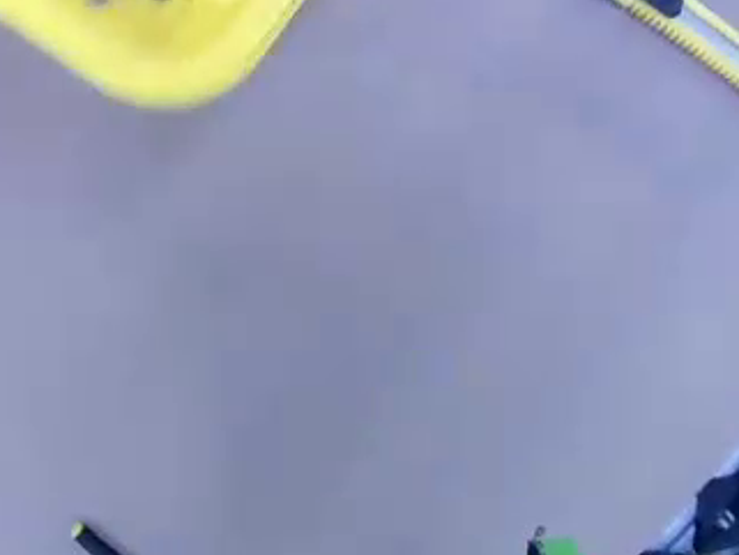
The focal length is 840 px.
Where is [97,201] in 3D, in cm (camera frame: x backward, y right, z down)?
(-38.2, -12.9, -3.7)

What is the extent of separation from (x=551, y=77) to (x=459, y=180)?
0.067 meters

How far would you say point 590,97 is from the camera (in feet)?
1.273

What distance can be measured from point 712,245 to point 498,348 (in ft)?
0.411

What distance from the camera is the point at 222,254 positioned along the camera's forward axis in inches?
15.45

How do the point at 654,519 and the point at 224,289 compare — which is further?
the point at 654,519

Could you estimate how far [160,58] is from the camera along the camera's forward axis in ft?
0.620

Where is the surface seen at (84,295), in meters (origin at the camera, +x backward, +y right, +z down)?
(-0.392, -0.139, 0.008)

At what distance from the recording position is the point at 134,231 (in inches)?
15.22

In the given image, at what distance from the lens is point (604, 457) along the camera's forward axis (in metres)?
0.429

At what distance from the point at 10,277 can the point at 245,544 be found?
0.187 meters

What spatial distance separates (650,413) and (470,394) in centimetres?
10.1

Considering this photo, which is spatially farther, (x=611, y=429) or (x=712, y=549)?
(x=712, y=549)

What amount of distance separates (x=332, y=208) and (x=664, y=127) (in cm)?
17.0

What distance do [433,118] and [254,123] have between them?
83mm

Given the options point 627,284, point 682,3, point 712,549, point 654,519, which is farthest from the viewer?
point 712,549

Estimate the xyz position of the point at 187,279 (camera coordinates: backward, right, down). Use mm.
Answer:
(-394, -87, 1)

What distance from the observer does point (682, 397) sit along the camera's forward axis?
1.393 ft

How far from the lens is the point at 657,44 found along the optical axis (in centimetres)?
38.4

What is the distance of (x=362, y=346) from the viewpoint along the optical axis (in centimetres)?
40.7

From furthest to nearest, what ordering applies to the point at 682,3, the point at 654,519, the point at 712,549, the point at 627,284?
the point at 712,549 → the point at 654,519 → the point at 627,284 → the point at 682,3

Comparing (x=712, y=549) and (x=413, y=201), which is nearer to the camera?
(x=413, y=201)

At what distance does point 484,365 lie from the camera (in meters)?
0.413
